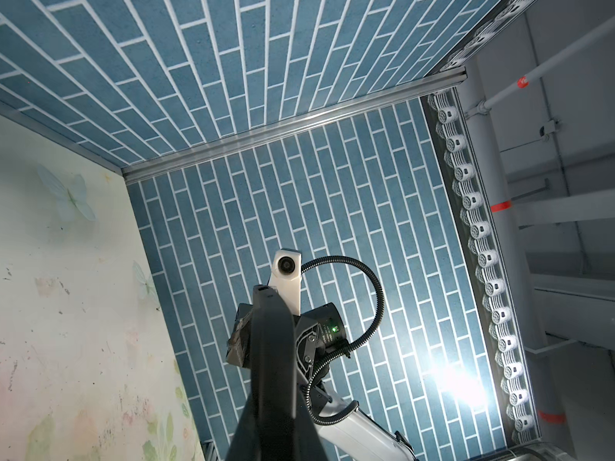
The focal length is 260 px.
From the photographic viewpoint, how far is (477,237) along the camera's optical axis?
2.628 feet

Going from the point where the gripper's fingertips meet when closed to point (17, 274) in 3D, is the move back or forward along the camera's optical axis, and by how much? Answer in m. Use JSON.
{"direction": "forward", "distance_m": 0.166}

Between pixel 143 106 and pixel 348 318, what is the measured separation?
0.664 metres

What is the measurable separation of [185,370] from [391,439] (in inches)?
21.28

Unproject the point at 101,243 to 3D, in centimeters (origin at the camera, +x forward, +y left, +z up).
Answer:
(42.6, 37.6, -2.2)

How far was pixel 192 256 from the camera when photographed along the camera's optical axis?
672 millimetres

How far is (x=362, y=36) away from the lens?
50.9 centimetres

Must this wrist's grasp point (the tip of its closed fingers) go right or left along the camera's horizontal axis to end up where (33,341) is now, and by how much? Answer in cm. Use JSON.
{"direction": "left", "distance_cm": 30.2}

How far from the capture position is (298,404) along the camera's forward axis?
78 mm

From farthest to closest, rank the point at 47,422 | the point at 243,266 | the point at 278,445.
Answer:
1. the point at 243,266
2. the point at 47,422
3. the point at 278,445

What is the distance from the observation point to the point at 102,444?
0.298 metres

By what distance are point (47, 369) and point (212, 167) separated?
541 mm

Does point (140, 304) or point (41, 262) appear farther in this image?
point (140, 304)

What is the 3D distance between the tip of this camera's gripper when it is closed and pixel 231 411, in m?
0.738

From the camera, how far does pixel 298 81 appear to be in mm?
563

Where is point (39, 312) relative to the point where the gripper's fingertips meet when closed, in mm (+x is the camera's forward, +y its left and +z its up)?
(179, 313, -34)

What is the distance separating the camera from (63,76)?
32.8cm

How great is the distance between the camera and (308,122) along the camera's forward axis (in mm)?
732

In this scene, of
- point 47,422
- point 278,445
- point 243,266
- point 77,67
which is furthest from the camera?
point 243,266

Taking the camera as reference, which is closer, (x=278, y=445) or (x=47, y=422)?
(x=278, y=445)

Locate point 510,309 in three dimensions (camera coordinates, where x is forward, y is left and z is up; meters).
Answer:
(0.807, -0.571, -0.216)

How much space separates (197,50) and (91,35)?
0.427ft

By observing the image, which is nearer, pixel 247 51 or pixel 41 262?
pixel 41 262

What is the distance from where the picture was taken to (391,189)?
0.775 m

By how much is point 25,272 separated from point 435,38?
31.49 inches

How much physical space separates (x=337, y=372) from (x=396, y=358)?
0.568 feet

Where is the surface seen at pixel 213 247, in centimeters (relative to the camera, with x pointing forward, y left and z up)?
(68.2, 26.3, -4.6)
